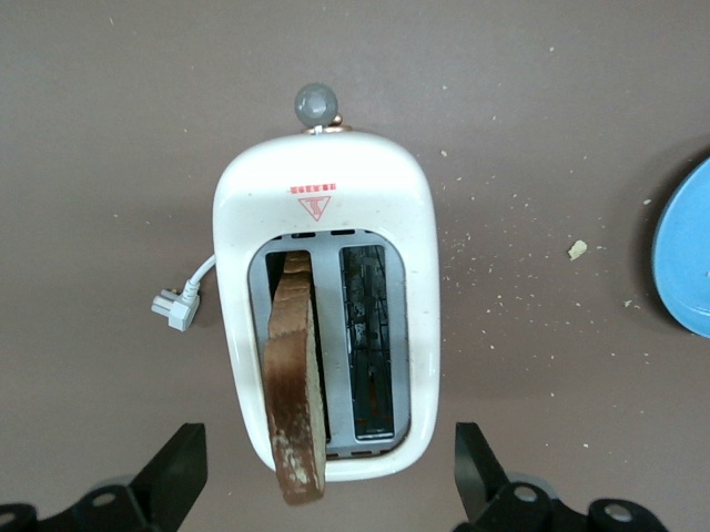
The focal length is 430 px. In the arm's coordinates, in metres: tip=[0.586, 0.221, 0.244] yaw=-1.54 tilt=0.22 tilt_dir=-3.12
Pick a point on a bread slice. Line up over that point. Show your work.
Bread slice: pixel (292, 381)
Where the gripper would land: (341, 328)
Error right in the picture ≈ -0.019 m
Error up in the picture ≈ 0.006 m (measured in the arm's xy plane; from this camera angle, the point appears below the landing spot)
Picture right, in the arm's axes = (cos(yaw), sin(yaw)) = (cos(-1.54), sin(-1.54)) = (0.031, -1.000)
Picture up, in the arm's axes = (-sin(yaw), cos(yaw)) = (1.000, 0.031)
Move = error right * picture right + error up * picture up = -0.019 * (0.031, -1.000) + 0.006 * (1.000, 0.031) = (0.005, 0.019) m
New position = tip + move = (0.586, 0.221) + (0.005, 0.019) = (0.591, 0.240) m
Distance to move = sqrt(0.005^2 + 0.019^2) = 0.01965 m
Lined up already (within 0.02 m)? 0.01965 < 0.02, so yes
